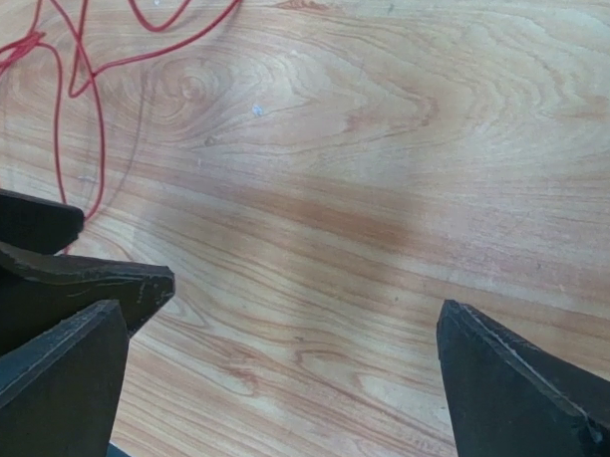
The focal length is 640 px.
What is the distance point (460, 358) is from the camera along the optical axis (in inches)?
5.12

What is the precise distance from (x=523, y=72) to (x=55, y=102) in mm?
241

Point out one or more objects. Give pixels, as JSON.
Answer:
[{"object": "red cable", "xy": [234, 6]}]

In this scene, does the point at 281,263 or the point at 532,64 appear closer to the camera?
the point at 532,64

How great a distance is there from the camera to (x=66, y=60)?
1.074 feet

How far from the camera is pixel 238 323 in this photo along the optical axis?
250 mm

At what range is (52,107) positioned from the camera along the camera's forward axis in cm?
33.2

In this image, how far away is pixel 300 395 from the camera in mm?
231

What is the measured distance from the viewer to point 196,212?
26.6 centimetres

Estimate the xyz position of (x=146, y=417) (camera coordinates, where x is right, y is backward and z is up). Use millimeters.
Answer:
(-71, -280, -84)

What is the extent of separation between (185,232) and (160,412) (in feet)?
0.261

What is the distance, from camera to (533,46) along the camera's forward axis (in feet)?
0.615

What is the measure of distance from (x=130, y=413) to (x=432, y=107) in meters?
0.190

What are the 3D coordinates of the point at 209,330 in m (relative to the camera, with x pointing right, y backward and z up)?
(-0.039, -0.259, -0.041)

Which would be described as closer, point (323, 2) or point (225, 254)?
point (323, 2)

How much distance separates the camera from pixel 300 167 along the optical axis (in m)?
0.235

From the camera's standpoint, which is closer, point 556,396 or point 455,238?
point 556,396

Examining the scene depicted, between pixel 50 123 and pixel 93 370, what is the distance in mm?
244
